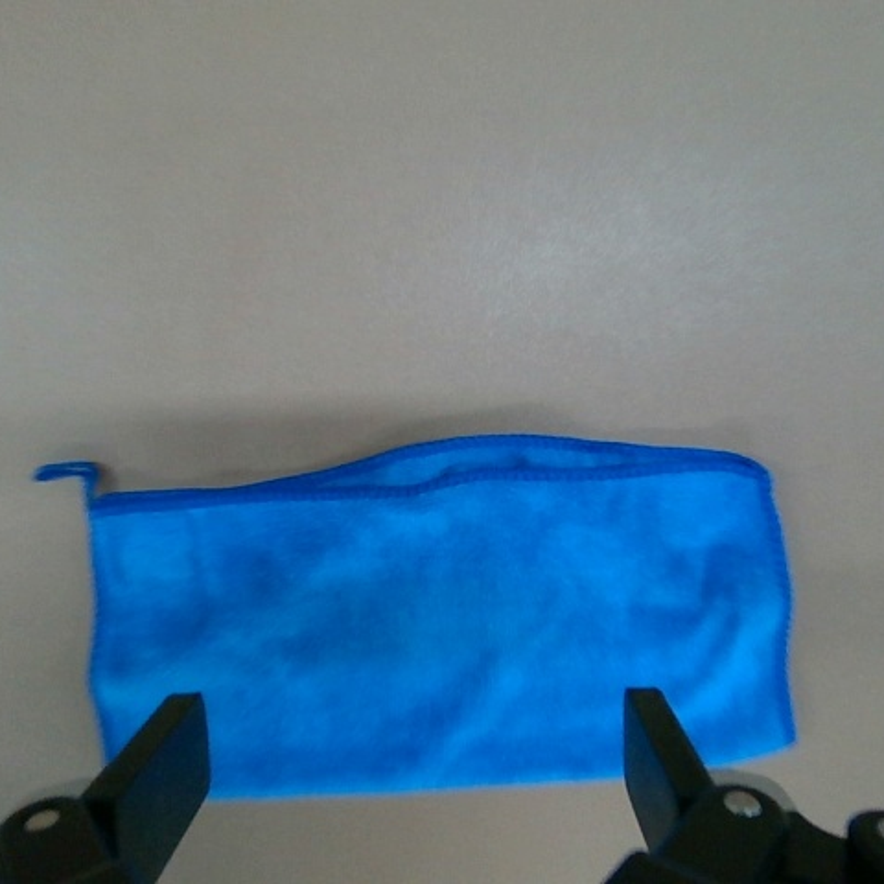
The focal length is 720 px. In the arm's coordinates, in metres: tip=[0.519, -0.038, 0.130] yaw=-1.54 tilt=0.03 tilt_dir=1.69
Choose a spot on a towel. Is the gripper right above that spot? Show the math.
Towel: pixel (431, 616)
Spot straight below the gripper: (442, 549)
Gap right in the image: about -0.006 m
Gap up in the image: about -0.029 m
Image right, in the arm's axes = (cos(yaw), sin(yaw)) = (cos(-1.54), sin(-1.54)) = (0.031, -1.000)
Image up, in the arm's axes = (-sin(yaw), cos(yaw)) = (1.000, 0.031)
Move = gap right * image right + gap up * image up = -0.006 * (0.031, -1.000) + (-0.029) * (1.000, 0.031) = (-0.029, 0.005) m
Goal = tip + move = (0.519, -0.038) + (-0.029, 0.005) = (0.490, -0.033) m
Length of the move = sqrt((-0.029)^2 + 0.005^2) = 0.029 m
Lined up (within 0.02 m)? 0.029 >= 0.02, so no
